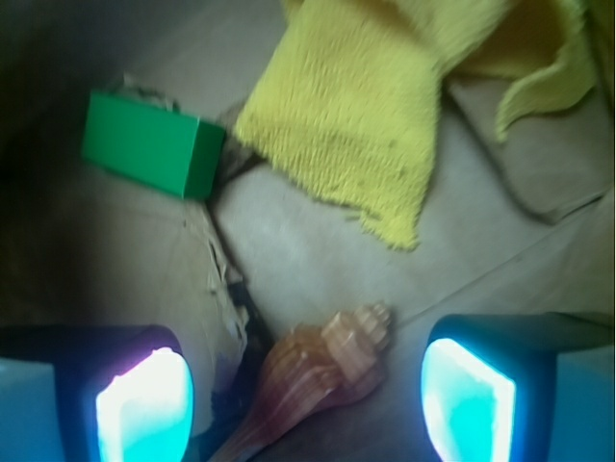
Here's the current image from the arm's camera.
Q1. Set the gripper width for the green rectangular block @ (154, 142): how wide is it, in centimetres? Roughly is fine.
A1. 3 centimetres

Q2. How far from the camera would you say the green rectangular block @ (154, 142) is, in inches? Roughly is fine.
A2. 5 inches

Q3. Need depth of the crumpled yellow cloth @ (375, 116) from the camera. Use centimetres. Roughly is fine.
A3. 11 centimetres

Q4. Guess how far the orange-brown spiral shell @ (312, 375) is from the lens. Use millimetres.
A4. 90 millimetres

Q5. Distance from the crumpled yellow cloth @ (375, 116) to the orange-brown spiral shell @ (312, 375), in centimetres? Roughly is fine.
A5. 8 centimetres

